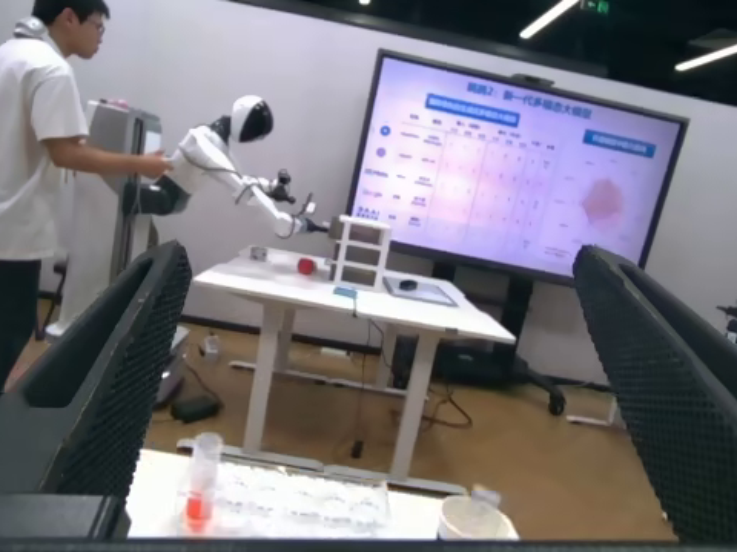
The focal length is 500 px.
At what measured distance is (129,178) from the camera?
2085mm

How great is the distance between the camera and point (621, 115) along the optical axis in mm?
3075

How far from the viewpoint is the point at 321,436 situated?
7.511 ft

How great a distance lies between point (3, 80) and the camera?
146.6 cm

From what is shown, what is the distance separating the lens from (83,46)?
1745mm

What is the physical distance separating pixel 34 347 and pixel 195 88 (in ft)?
6.083

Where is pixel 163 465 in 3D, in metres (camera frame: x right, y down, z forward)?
(-0.283, 0.261, 0.668)

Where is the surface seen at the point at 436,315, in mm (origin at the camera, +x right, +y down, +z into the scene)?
(263, 152, 1952)

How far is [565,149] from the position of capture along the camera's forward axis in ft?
10.166

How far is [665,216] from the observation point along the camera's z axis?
3.493m

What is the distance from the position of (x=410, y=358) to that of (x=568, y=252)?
1.207m

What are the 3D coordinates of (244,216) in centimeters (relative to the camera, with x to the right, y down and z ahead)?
(-87.9, -41.9, 350.7)

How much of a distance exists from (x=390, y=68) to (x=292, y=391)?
6.495ft

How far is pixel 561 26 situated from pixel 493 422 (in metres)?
4.694

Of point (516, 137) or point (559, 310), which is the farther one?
point (559, 310)

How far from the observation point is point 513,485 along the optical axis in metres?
2.198

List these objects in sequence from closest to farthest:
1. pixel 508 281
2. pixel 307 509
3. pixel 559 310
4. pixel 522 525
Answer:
pixel 307 509, pixel 522 525, pixel 508 281, pixel 559 310

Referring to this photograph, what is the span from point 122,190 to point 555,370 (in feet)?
10.298

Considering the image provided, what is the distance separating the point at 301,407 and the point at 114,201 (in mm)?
1329

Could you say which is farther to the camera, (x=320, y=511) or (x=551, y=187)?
(x=551, y=187)

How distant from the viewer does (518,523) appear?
6.299ft

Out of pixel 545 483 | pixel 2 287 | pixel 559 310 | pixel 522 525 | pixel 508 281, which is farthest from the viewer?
pixel 559 310
